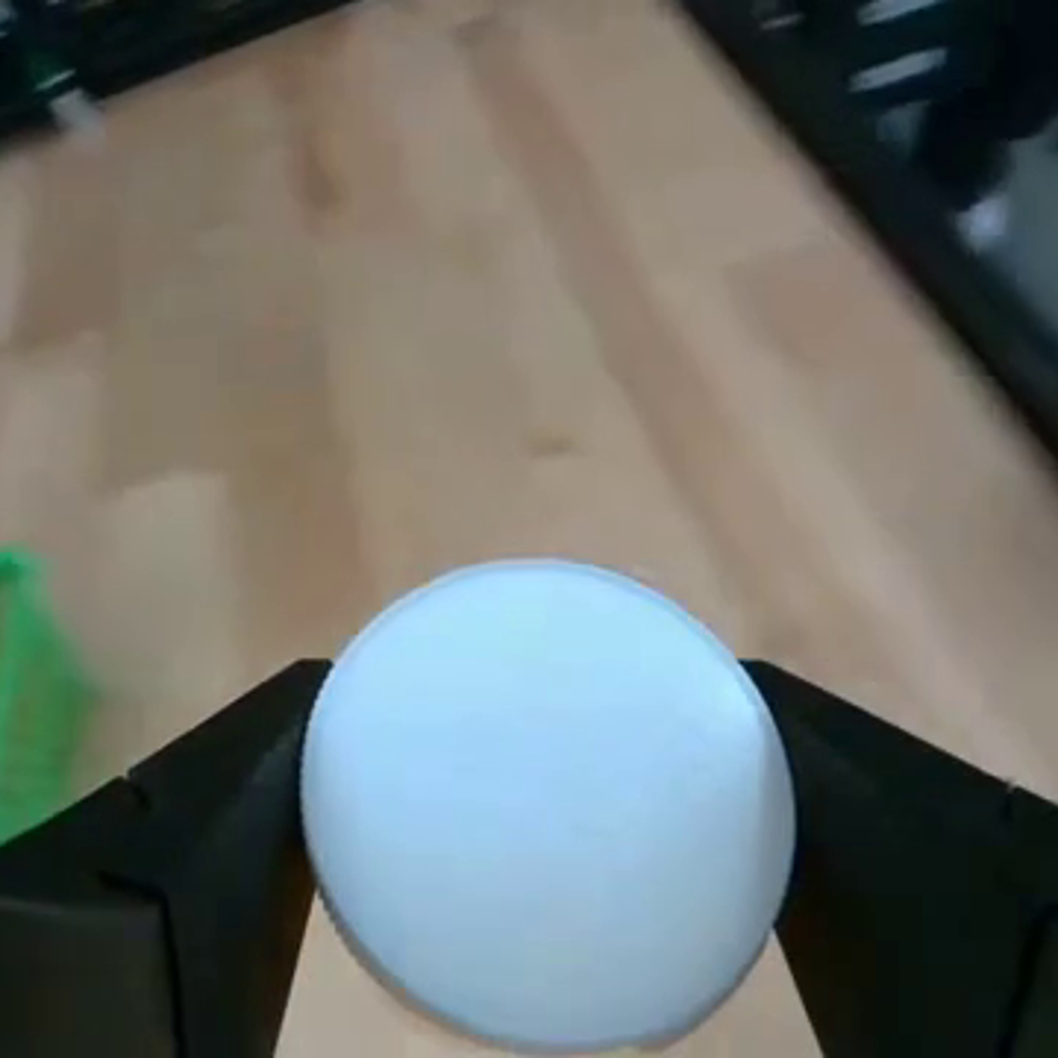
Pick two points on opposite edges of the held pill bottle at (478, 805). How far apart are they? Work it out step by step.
True span ≈ 4.5 cm
Endpoints: (304, 805), (794, 805)
Apparent span = 794 − 304 = 490 px
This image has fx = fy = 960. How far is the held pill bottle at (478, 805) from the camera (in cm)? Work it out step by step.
Depth = focal length × true span / apparent span = 960 × 4.5 / 490 = 8.8 cm
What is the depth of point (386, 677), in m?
0.09
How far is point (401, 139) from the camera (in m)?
0.43
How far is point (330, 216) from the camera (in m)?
0.41
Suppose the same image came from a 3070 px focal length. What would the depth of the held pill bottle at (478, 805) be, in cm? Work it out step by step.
Depth = focal length × true span / apparent span = 3070 × 4.5 / 490 = 28.2 cm
